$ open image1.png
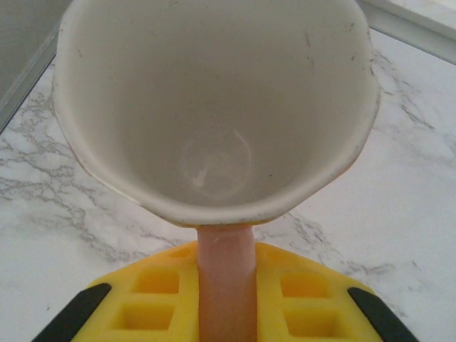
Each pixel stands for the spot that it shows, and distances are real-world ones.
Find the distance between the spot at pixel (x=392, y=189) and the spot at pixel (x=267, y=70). 0.156 metres
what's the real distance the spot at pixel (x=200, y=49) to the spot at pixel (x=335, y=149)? 0.059 metres
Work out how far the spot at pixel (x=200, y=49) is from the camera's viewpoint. 0.097 metres
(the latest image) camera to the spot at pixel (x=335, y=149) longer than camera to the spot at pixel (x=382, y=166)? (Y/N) N
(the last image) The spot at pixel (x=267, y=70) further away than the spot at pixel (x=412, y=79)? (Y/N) N
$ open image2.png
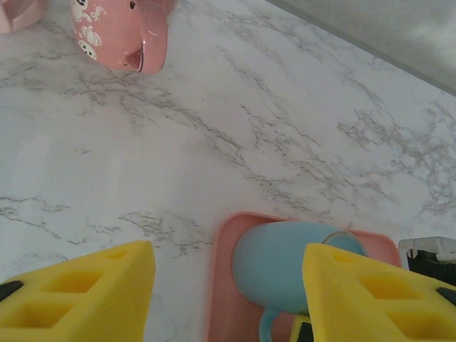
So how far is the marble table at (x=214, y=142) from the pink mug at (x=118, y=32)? 0.138 metres
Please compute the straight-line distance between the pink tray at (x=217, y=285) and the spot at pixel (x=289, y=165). 0.164 metres
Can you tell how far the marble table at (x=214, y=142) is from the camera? 0.306 metres
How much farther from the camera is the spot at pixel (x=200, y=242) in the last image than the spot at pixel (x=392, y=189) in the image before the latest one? 0.070 metres
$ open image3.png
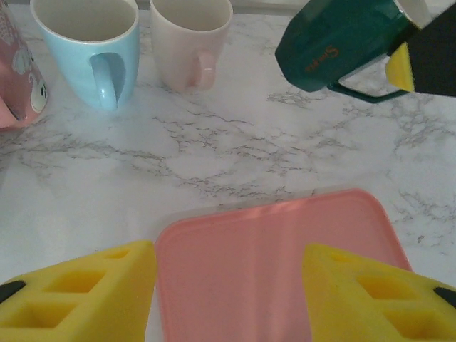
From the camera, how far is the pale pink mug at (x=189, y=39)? 0.258 metres
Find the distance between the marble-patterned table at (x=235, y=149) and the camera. 0.331 metres
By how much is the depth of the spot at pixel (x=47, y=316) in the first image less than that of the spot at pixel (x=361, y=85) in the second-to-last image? 0.274 metres
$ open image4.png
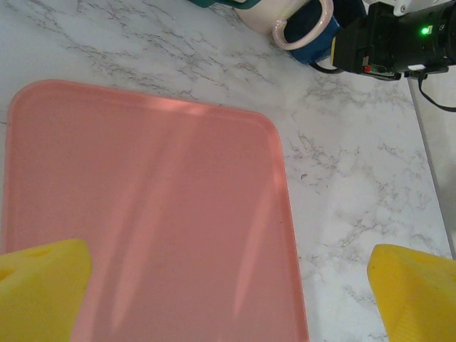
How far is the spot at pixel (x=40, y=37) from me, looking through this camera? 0.235 metres
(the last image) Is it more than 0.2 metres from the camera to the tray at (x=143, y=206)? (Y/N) Y
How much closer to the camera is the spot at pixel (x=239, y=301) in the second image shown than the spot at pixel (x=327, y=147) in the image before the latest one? 0.097 metres
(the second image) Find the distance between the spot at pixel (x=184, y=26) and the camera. 0.329 metres
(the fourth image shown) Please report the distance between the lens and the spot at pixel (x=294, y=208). 0.354 metres
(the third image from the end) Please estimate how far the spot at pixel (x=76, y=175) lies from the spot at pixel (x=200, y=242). 0.128 metres
